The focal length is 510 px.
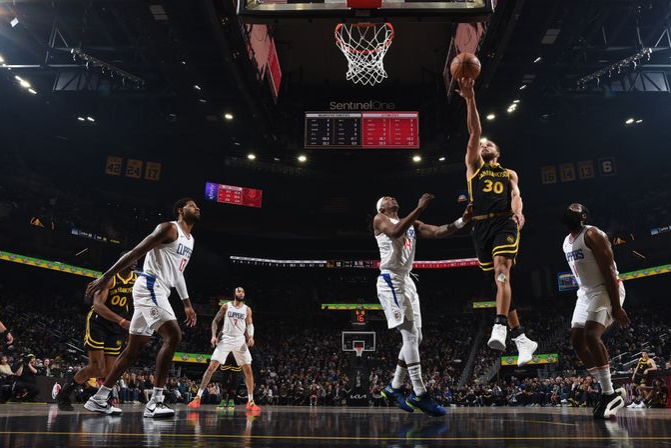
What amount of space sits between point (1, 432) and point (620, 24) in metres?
17.1

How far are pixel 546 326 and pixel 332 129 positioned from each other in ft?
57.5

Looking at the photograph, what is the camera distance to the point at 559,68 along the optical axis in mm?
15985

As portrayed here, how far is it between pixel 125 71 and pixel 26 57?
14.0 ft

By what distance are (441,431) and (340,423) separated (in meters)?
1.59

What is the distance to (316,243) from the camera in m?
31.4

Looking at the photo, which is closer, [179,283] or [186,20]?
[179,283]

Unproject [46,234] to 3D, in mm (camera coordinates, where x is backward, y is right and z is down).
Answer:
(-23466, -13098, 471)

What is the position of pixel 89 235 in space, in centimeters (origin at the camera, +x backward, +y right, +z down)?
(-2527, -1203, 56)

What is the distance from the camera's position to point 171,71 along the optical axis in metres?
16.5

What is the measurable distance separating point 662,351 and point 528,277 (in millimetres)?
11107

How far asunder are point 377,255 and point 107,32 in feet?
66.3

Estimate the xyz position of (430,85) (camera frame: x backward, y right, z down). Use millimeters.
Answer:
(-20914, 3943, -5711)

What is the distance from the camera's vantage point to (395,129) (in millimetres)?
16224

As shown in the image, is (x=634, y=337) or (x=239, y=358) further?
(x=634, y=337)

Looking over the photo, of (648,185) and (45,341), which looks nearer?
(45,341)

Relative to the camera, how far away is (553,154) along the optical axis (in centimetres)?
2600

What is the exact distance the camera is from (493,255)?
5.64 metres

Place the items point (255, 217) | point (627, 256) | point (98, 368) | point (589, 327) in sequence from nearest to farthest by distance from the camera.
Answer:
point (589, 327) < point (98, 368) < point (627, 256) < point (255, 217)

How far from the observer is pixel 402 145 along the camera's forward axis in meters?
16.1

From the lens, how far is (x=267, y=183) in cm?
2906

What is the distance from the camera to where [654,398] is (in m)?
13.1

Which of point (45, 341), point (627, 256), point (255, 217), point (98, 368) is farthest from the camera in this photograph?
point (255, 217)
